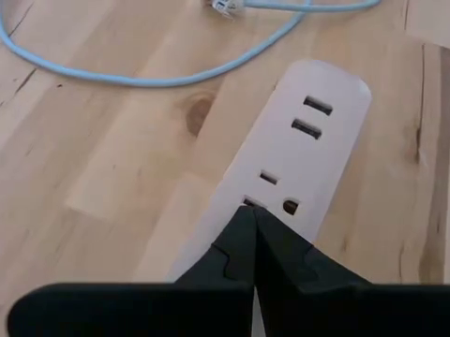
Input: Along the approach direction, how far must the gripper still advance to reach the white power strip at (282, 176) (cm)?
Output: 3.8 centimetres in the pointing direction.
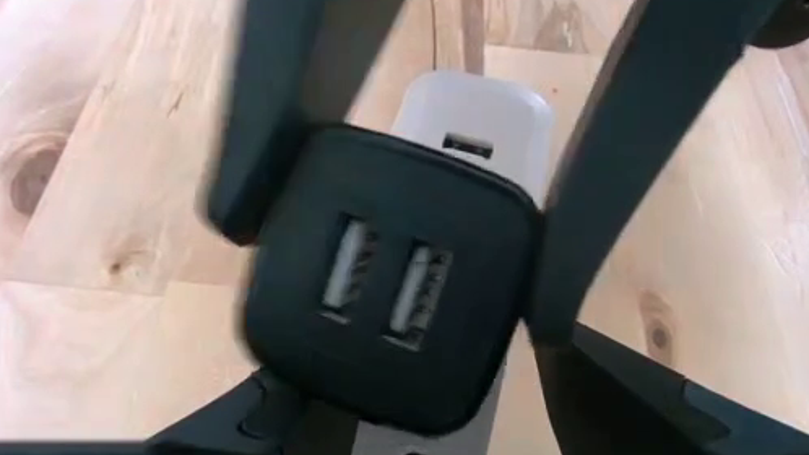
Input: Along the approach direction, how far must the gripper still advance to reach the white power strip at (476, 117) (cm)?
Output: 4.4 centimetres in the pointing direction.
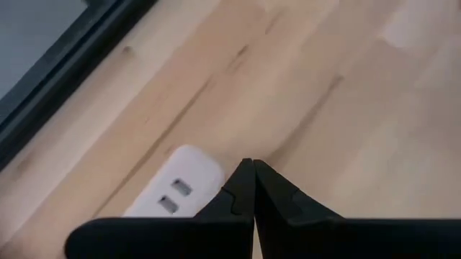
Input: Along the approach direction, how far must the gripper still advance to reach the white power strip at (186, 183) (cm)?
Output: 6.2 centimetres in the pointing direction.
